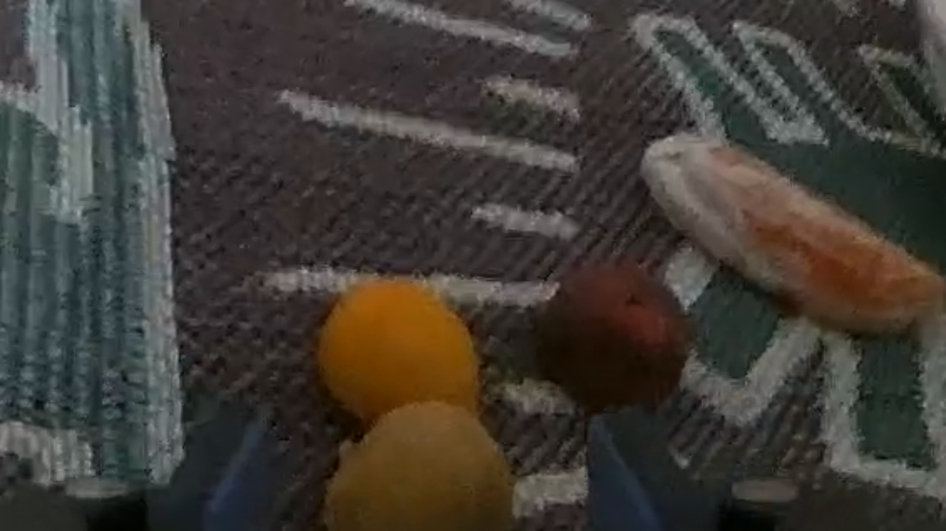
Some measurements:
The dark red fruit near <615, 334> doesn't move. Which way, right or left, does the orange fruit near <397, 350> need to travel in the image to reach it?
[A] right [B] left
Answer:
A
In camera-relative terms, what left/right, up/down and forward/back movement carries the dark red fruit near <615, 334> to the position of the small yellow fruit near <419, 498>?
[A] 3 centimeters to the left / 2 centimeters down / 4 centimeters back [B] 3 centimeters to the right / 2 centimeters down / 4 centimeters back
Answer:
A
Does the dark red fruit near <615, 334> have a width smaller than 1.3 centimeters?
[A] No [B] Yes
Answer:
A
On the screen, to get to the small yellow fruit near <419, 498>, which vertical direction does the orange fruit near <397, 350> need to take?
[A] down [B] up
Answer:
A
